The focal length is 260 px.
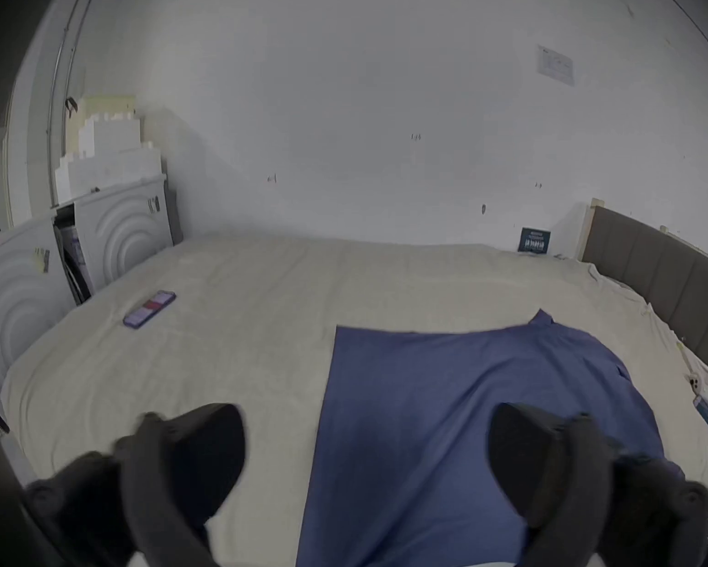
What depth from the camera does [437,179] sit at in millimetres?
1037

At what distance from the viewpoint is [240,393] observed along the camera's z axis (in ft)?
1.24

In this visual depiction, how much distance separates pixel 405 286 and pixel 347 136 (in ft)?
2.37

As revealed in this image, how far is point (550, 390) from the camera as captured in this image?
363 millimetres

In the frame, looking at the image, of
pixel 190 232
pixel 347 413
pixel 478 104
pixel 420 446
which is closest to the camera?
pixel 420 446

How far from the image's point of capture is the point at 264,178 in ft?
3.69

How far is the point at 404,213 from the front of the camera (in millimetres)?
1119

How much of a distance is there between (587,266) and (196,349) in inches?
56.39

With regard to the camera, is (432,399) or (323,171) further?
(323,171)

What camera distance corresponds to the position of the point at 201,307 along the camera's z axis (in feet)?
1.94

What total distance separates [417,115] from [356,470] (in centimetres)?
117.3

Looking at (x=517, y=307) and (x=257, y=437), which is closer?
(x=257, y=437)

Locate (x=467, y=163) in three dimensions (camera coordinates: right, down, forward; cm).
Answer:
(48.7, -52.6, 98.3)

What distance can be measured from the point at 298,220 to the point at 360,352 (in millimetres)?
884

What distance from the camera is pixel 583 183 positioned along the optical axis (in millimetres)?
900

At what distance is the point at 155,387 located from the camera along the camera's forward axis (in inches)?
14.11

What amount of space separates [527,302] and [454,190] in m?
0.62

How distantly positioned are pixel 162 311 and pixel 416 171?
1.06m

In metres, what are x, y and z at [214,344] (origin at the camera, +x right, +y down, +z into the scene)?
(-0.286, 0.124, 0.476)

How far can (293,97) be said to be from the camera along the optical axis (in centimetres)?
94.0

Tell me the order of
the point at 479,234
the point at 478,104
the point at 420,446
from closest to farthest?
the point at 420,446 → the point at 478,104 → the point at 479,234

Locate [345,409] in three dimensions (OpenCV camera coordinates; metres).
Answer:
(-0.015, 0.191, 0.364)

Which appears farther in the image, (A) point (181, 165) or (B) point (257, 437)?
(A) point (181, 165)
